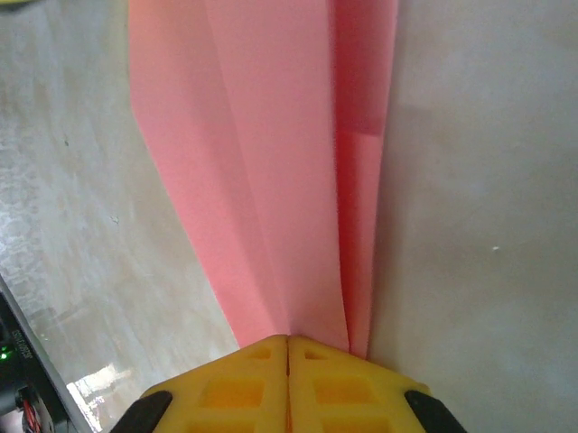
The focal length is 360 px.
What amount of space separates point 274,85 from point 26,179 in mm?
235

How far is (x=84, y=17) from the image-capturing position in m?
0.140

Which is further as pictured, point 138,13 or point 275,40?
point 138,13

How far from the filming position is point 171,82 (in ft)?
0.338

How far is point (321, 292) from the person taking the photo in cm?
8.0

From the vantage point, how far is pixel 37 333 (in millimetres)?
302

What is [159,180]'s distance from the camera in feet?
0.407

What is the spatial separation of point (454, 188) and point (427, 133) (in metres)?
0.011

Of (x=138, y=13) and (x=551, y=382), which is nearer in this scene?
(x=551, y=382)

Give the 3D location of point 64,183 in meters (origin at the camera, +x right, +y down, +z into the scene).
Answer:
(-0.120, -0.020, 0.189)

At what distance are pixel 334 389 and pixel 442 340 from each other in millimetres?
23

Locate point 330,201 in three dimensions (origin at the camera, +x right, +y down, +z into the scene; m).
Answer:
(0.009, -0.004, 0.073)

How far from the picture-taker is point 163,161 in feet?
0.378

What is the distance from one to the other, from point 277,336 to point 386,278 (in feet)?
0.105

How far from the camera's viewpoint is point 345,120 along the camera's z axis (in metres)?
0.069

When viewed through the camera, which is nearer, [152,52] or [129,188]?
[152,52]

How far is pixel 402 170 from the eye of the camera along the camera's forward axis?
67mm

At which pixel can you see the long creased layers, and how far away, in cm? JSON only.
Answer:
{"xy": [271, 180], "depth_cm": 8.2}
